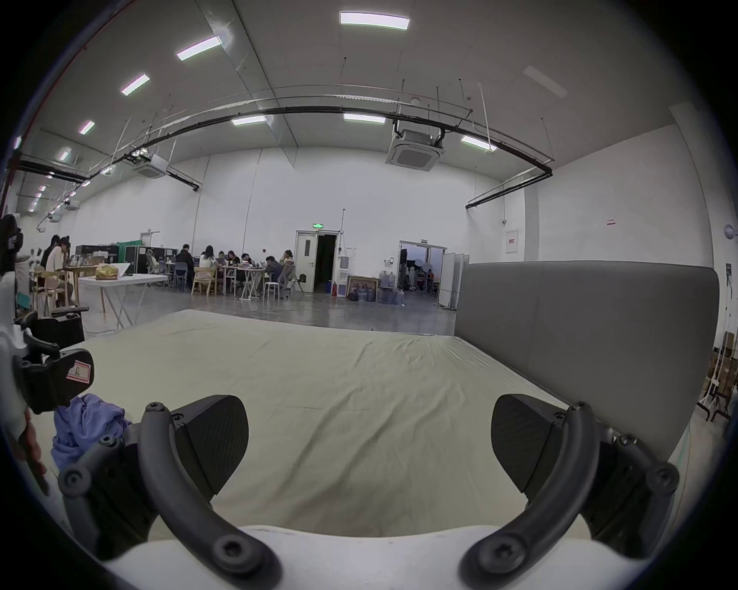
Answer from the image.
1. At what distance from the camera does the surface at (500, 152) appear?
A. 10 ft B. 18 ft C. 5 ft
B.
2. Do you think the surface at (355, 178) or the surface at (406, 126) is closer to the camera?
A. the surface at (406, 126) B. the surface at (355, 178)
A.
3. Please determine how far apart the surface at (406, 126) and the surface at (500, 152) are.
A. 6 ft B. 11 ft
B.
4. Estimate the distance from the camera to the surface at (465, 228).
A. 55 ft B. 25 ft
B.
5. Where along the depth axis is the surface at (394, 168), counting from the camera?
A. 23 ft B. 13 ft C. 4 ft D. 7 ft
A.
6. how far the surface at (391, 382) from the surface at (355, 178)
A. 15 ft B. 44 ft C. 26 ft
C.
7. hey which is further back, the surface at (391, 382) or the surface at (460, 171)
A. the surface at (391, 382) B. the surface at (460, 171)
B.
